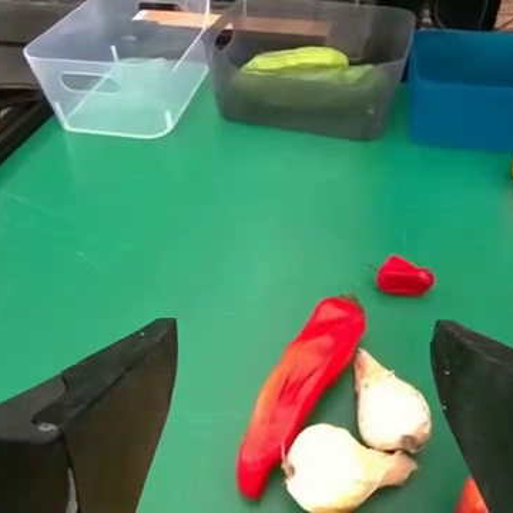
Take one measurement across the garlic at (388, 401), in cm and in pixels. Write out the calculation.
True size ~ 3.7 cm
Opposite edges: (355, 401), (426, 401)
Size in the image = 426 - 355 = 71 px
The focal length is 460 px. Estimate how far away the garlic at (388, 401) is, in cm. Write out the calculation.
Depth = focal length * true size / size in the image = 460 * 3.7 / 71 = 24.0 cm
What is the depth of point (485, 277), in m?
0.338
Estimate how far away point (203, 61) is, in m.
0.533
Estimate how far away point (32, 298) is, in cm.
33.2
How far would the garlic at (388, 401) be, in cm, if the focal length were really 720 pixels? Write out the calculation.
Depth = focal length * true size / size in the image = 720 * 3.7 / 71 = 37.5 cm
